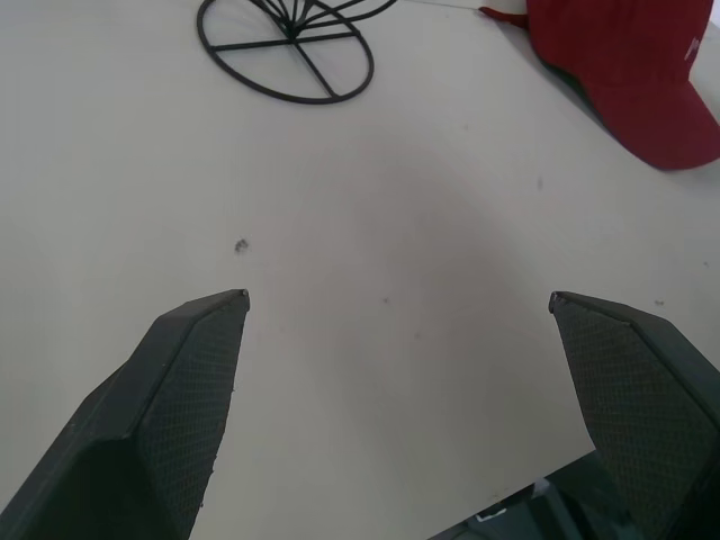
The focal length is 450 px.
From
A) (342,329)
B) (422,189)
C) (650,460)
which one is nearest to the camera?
(650,460)

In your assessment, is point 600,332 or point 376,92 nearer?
point 600,332

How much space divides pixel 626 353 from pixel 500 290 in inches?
7.35

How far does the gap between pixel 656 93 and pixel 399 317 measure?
1.122ft

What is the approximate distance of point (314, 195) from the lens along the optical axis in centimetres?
25.0

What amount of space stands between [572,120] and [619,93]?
5.0 cm

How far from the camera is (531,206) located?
0.307 meters

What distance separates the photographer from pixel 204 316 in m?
0.079

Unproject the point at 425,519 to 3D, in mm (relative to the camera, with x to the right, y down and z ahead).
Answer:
(27, 103, 185)

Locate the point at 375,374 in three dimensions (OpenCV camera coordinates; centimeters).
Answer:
(0.7, 4.7, 20.8)

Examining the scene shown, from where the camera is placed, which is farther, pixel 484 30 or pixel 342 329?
pixel 484 30

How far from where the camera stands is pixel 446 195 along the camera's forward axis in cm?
28.4

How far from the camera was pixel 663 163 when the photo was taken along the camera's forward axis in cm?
39.1

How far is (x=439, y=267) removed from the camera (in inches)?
9.95

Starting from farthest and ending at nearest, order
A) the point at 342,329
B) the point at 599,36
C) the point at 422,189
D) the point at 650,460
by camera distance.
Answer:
the point at 599,36 → the point at 422,189 → the point at 342,329 → the point at 650,460

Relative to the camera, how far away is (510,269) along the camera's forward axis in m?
0.270

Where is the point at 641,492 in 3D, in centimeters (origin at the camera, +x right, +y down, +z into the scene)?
(4.4, 3.5, 6.9)

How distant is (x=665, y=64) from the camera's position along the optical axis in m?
0.380

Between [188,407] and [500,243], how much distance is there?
241mm

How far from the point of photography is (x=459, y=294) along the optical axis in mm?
247

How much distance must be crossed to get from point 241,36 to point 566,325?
29.7cm

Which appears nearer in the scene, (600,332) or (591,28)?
(600,332)

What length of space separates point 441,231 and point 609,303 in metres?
0.183
